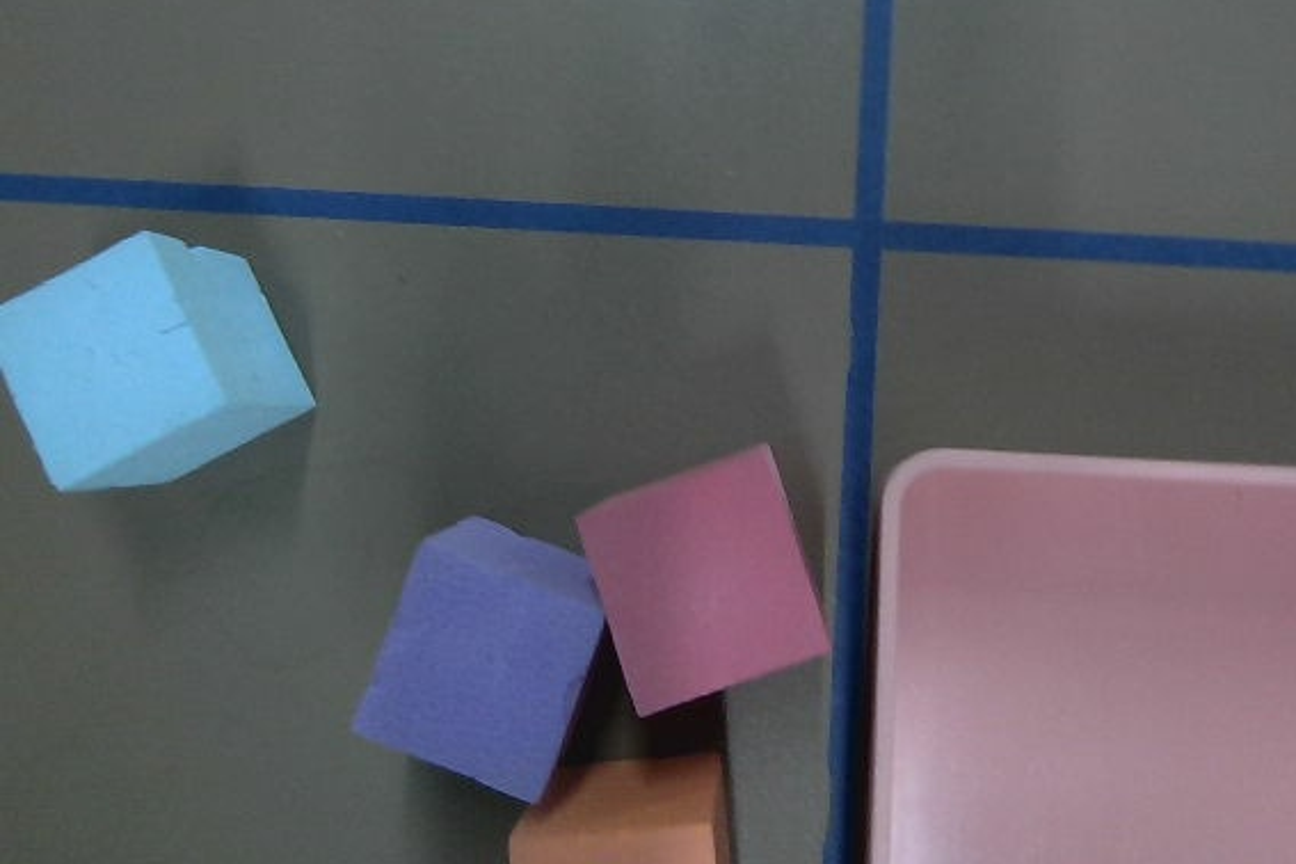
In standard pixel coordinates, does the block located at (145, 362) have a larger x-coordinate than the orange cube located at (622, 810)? No
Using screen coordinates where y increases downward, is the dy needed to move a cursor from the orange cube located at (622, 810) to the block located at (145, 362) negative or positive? Negative
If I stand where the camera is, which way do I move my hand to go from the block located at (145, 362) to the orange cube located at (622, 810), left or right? Right
